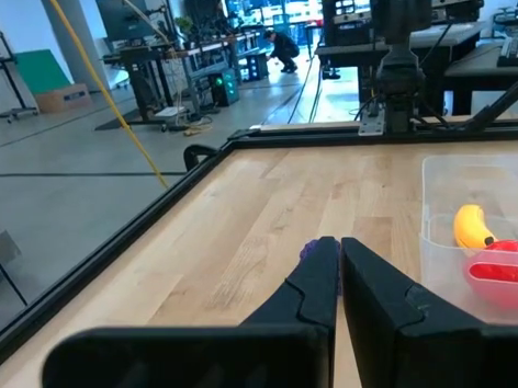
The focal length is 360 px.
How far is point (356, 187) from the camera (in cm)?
56.5
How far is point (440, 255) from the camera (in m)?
0.29
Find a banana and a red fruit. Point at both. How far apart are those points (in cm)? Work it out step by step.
Banana: pixel (474, 236), depth ≈ 36.3 cm
Red fruit: pixel (500, 272), depth ≈ 29.1 cm
Offset in the image plane ≈ 2.4 cm
Depth offset = 36.3 - 29.1 = 7.2 cm
Distance = √(offset in the image plane² + depth offset²) = √(2.4² + 7.2²) = 7.6 cm
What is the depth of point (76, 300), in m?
0.39
